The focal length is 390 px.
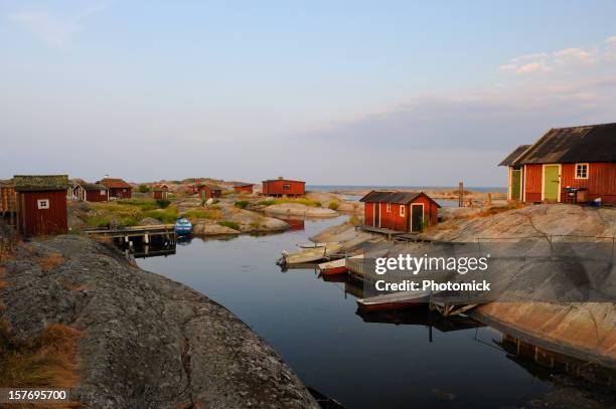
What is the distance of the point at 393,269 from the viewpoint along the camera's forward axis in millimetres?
29750

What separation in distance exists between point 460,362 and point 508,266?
770 centimetres

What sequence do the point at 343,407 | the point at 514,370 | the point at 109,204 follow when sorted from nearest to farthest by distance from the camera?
the point at 343,407
the point at 514,370
the point at 109,204

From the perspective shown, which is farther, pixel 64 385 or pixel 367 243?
pixel 367 243

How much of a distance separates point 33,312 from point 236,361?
495 centimetres

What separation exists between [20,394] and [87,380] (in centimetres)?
117

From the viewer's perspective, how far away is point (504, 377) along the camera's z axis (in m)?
16.1

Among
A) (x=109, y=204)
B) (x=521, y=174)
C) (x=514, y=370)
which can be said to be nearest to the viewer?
(x=514, y=370)

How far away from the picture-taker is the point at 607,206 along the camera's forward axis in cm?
2881

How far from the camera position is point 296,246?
155 ft

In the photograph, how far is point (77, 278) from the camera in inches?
466

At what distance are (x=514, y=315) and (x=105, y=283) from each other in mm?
19121

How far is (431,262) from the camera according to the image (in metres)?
27.7

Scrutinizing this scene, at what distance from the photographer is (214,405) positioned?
27.3ft

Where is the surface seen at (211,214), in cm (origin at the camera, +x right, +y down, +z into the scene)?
(-1631, 171, 6619)

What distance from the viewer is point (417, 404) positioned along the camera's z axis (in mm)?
14266

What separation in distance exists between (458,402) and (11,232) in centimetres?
1853

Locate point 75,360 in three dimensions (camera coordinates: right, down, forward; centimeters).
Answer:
(-484, 325, 813)

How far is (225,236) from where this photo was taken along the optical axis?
2226 inches

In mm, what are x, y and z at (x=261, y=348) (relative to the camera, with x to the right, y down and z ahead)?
(-1364, 4195, 11367)

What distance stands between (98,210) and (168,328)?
53312 mm

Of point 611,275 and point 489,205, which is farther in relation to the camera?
point 489,205

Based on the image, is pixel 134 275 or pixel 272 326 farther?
pixel 272 326
